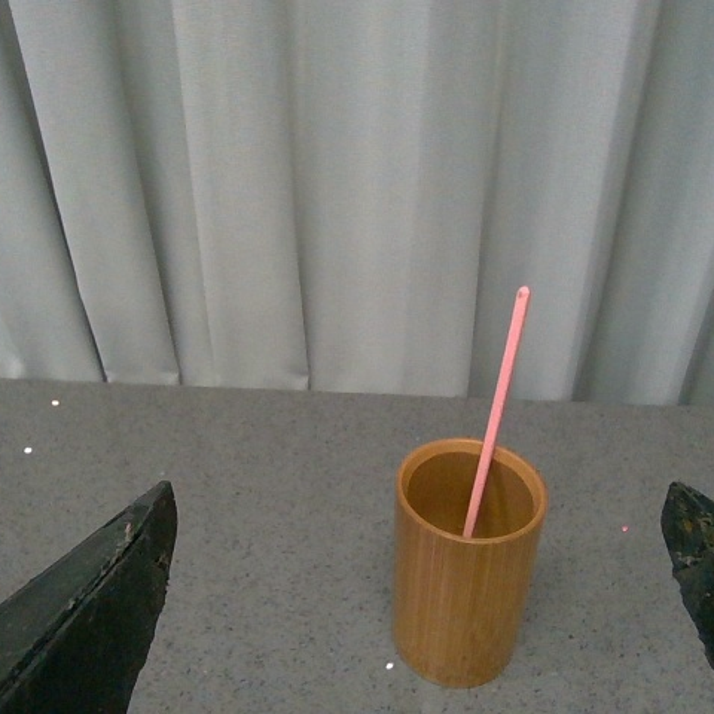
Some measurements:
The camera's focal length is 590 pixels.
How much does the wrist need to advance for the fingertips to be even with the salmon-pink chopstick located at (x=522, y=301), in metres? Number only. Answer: 0.235
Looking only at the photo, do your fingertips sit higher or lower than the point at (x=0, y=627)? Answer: Higher
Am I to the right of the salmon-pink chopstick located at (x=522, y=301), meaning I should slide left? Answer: No
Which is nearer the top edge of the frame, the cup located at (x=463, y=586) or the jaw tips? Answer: The jaw tips
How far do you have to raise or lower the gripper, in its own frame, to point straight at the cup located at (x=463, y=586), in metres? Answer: down by 0.187
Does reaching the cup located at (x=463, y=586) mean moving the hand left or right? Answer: right
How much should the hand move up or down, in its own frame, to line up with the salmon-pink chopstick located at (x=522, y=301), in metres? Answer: down by 0.068
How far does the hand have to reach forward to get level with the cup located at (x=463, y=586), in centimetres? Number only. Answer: 13.5
